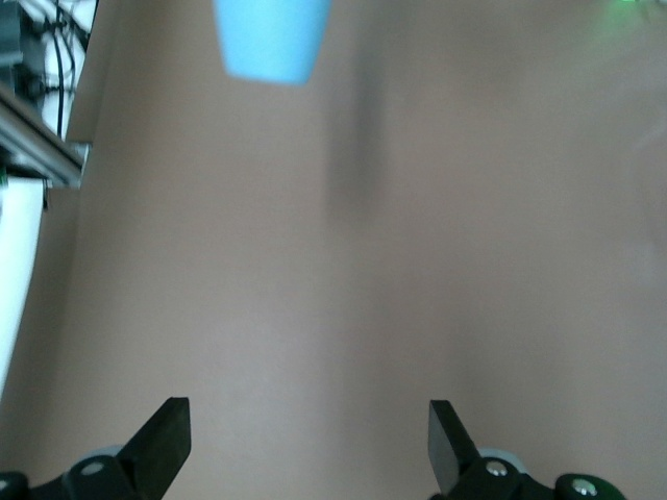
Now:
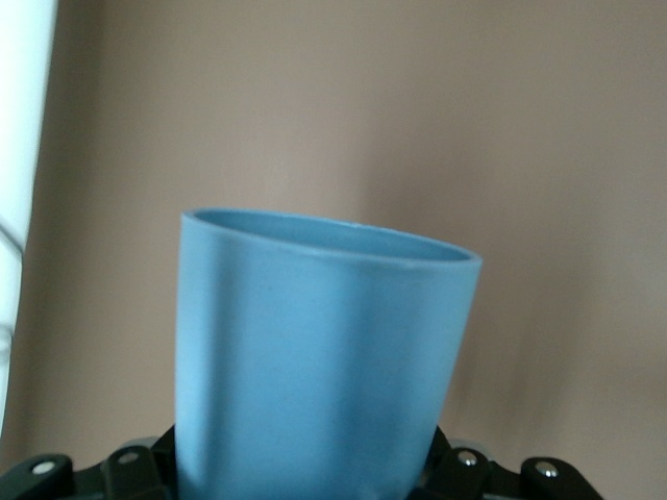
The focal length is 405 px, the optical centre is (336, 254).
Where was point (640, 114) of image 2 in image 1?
[532, 317]
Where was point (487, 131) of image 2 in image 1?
[408, 355]
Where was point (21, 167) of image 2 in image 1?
out of view
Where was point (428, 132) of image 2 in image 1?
[357, 365]
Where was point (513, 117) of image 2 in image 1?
[428, 338]
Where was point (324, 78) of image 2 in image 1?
[259, 334]
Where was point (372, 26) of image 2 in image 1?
[294, 284]
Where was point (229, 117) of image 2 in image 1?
[177, 382]
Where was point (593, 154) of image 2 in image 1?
[505, 358]
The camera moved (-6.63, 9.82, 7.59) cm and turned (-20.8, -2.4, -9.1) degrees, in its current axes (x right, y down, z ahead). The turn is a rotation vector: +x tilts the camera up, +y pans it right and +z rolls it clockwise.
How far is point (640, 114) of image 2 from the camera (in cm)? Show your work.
Same point in image 1: (532, 317)
Lens distortion: small
Without the rotation = (532, 317) rotated by (20.8, 2.4, 9.1) degrees = (552, 201)
Shift in x = 552 − 640 = -88 px
Pixels from centre = 552 − 336 = 216 px
Depth = (focal length × move right − pixels from centre × move ahead) / shift = (405 × (-6.63) − 216 × 7.59) / (-88) = (-2685.15 − 1639.44) / (-88) = -4324.59 / (-88) = 49.1 cm
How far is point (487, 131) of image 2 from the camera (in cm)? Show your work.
Same point in image 1: (408, 355)
Lens distortion: small
Without the rotation = (408, 355) rotated by (20.8, 2.4, 9.1) degrees = (418, 218)
Shift in y = 218 − 131 = 87 px
Pixels from centre = 218 − 254 = -36 px
Depth = (focal length × move down − pixels from centre × move ahead) / shift = (405 × 9.82 − (-36) × 7.59) / 87 = (3977.1 − (-273.24)) / 87 = 4250.34 / 87 = 48.9 cm
